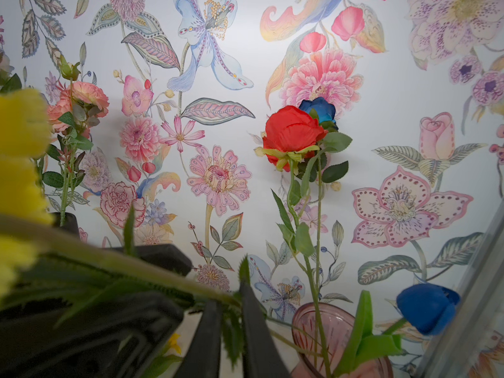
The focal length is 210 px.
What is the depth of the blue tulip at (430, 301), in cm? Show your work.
True size ≈ 4.1 cm
Endpoints: (410, 323), (444, 287)
Apparent size = √((444 - 410)² + (323 - 287)²) = 50 px
Distance = focal length · true size / apparent size = 210 · 4.1 / 50 = 17.2 cm
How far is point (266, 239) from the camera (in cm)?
47.2
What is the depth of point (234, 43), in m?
0.40
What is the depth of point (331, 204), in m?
0.41
